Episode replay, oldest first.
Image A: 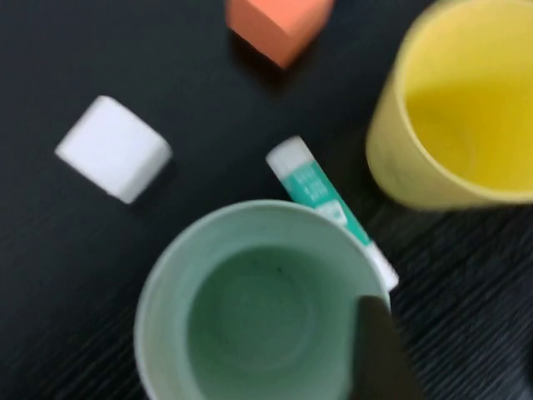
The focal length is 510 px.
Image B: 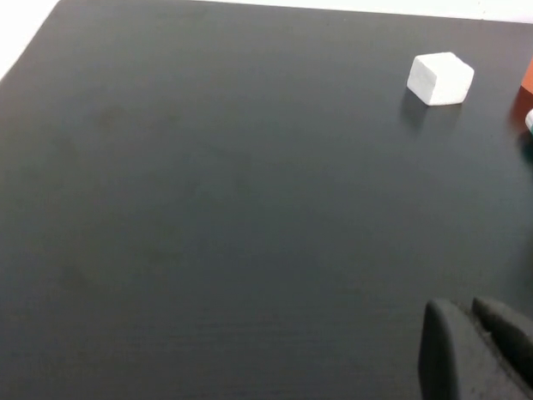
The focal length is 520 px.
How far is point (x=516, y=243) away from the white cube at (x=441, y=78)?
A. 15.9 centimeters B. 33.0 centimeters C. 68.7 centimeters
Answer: A
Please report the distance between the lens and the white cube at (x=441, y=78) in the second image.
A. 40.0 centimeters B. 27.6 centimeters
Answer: A
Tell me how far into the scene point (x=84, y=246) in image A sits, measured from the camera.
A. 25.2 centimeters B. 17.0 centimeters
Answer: A
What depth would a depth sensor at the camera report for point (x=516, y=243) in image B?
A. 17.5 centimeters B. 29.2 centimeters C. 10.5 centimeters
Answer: B
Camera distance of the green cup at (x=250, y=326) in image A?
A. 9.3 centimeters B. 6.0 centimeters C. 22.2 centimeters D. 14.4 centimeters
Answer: C
